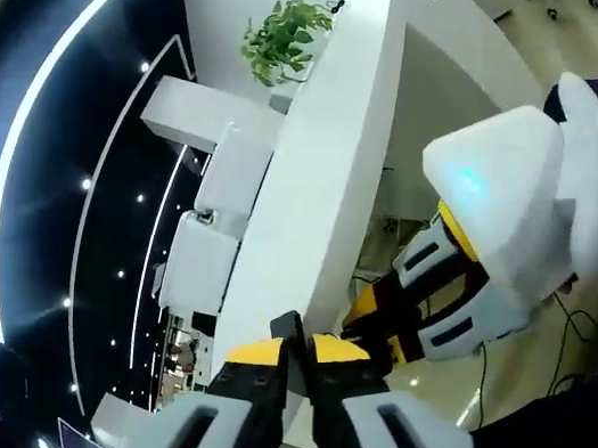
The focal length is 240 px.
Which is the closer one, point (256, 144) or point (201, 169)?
point (256, 144)

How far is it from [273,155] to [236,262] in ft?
1.58

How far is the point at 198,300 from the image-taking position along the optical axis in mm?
918

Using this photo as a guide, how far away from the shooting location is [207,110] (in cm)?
295.1

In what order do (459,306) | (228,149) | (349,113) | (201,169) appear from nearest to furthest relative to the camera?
(459,306), (349,113), (228,149), (201,169)

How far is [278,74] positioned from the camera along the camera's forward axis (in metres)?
0.92

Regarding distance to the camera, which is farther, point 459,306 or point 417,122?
point 417,122

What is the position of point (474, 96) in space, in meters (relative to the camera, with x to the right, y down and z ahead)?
(0.254, -0.183, 0.238)

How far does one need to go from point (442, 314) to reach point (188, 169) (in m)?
5.73

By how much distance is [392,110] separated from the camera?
0.549 feet

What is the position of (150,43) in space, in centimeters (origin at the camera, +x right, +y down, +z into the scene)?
(-215.6, -261.7, 221.7)

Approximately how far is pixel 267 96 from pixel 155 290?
4.68 meters

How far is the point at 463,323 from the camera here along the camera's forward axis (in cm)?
9.6

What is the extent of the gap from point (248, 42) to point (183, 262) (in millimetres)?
978

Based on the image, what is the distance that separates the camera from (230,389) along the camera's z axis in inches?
2.38

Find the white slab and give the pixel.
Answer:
[318,188]

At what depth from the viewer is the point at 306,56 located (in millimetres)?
802

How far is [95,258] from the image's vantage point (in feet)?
8.82
